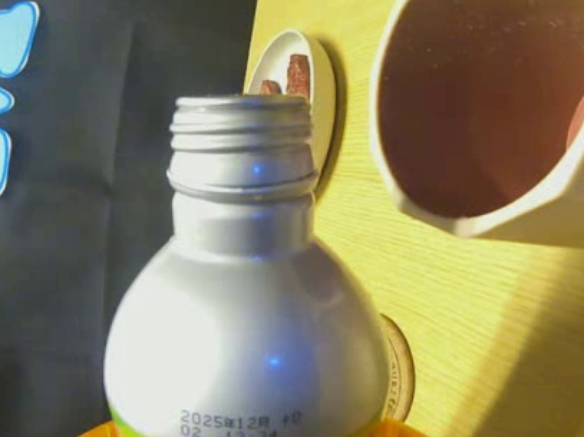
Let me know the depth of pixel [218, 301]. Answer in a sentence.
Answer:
It's about 0.081 m away.
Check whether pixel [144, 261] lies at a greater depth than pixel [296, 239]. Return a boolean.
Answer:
True
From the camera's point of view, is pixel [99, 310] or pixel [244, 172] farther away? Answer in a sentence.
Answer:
Pixel [99, 310] is further.
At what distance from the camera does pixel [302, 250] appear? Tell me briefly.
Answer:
Estimated at 0.090 m.
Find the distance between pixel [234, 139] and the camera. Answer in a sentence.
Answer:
It's 0.079 m away.
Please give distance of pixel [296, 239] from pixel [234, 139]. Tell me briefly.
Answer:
approx 0.025 m
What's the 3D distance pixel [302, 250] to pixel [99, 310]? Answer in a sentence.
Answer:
My estimate is 0.666 m.
